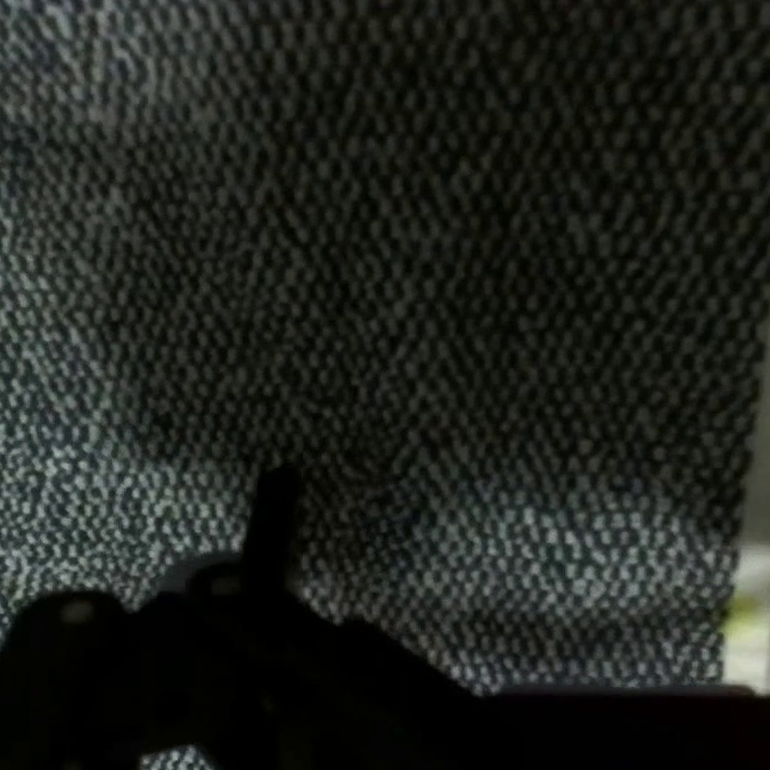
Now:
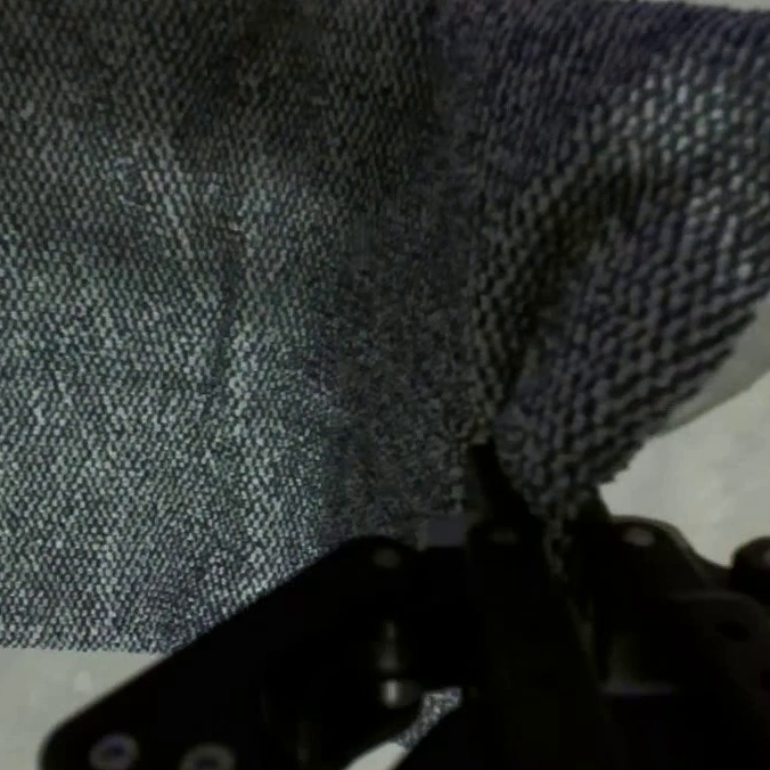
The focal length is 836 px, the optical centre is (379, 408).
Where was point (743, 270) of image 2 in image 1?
moved
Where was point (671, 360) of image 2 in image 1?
moved
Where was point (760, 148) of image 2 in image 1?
moved
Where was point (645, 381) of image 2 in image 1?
moved
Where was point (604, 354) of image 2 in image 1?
moved
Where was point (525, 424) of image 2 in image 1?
moved
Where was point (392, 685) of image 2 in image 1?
on the gripper
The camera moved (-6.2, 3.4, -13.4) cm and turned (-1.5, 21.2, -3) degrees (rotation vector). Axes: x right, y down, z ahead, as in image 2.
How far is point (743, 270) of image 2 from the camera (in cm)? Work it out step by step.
Same point in image 1: it moved, so can't triangulate
Depth ~ 13.2 cm
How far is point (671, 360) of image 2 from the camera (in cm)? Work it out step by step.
Same point in image 1: it moved, so can't triangulate
Depth ~ 13.9 cm
